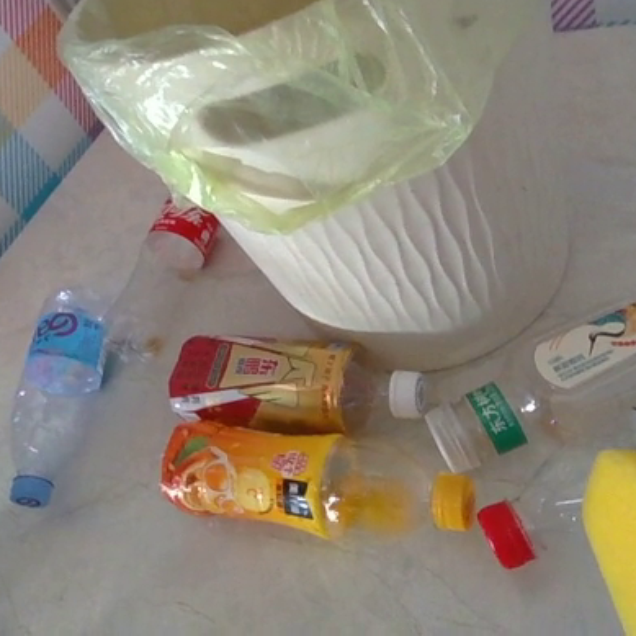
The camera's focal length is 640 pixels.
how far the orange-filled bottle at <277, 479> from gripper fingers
About 32.1 centimetres from the orange-filled bottle at <277, 479>.
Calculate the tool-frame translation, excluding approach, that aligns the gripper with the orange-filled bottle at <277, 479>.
The gripper should go 1.3 centimetres to the right and 23.1 centimetres down.
